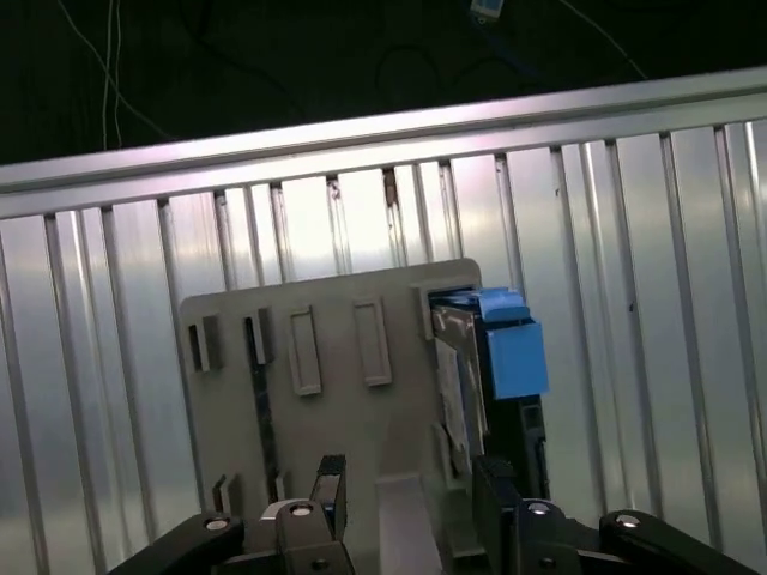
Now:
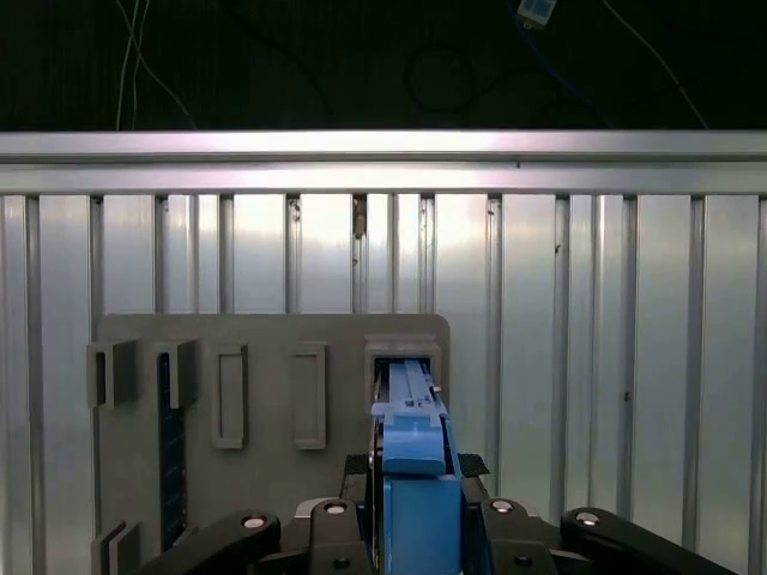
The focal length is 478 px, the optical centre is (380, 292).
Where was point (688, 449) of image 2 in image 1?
[688, 343]
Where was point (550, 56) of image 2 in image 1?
[507, 46]
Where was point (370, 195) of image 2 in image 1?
[397, 168]
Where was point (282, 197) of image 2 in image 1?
[323, 179]
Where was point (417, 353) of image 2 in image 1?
[460, 287]
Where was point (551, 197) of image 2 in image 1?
[546, 149]
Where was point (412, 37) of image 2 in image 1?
[377, 43]
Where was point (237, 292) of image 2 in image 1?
[296, 264]
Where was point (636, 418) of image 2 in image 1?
[643, 323]
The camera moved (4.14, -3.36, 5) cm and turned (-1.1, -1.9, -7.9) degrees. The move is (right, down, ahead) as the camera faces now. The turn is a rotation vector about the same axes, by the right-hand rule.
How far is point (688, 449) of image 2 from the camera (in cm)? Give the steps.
Match in image 1: (688, 343)
Lens distortion: small
Corrected for the turn = (688, 343) rotated by (1.1, 1.9, 7.9) degrees = (700, 379)
Shift in y = 379 - 449 = -70 px
Pixels from centre = 379 - 292 = 87 px
Depth = (focal length · move down - pixels from centre · move ahead) / shift = (478 · (-3.36) - 87 · 5) / (-70) = (-1606.08 - 435) / (-70) = -2041.08 / (-70) = 29.2 cm
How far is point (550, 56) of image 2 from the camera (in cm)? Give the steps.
Match in image 1: (507, 46)
Lens distortion: small
Corrected for the turn = (507, 46) rotated by (1.1, 1.9, 7.9) degrees = (560, 53)
Shift in x = 560 - 550 = 10 px
Pixels from centre = 560 - 380 = 180 px
Depth = (focal length · move right - pixels from centre · move ahead) / shift = (478 · 4.14 - 180 · 5) / 10 = (1978.92 - 900) / 10 = 1078.92 / 10 = 107.9 cm
